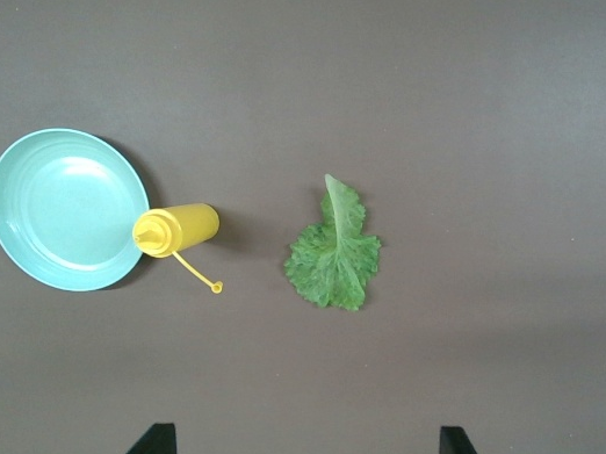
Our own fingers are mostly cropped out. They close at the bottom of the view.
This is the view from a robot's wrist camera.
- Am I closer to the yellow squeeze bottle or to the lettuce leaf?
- the yellow squeeze bottle
